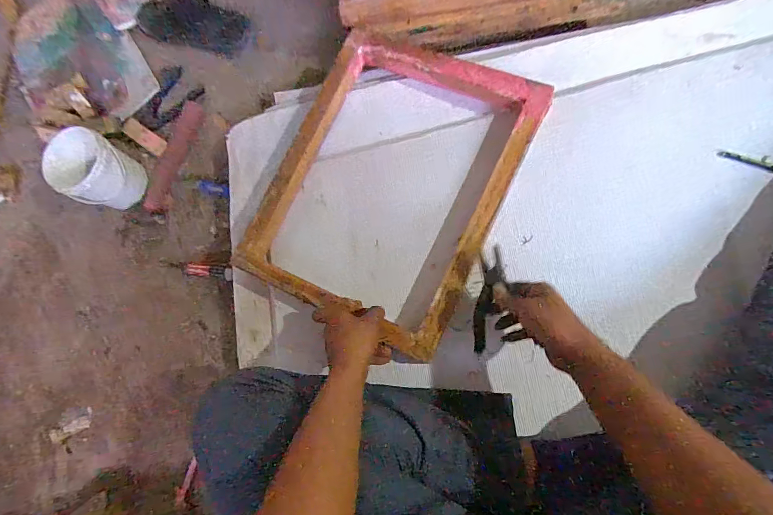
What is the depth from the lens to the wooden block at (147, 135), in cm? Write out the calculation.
Edge pixels: (123, 123), (164, 151)
Physical size parallel to the image plane ≈ 10.1 cm
Size in the image = √((164 − 123)² + (151 − 123)²) = 50 px
Focal length ≈ 400 px
Distance = focal length × physical size / size in the image = 400 × 10.1 / 50 = 80.8 cm
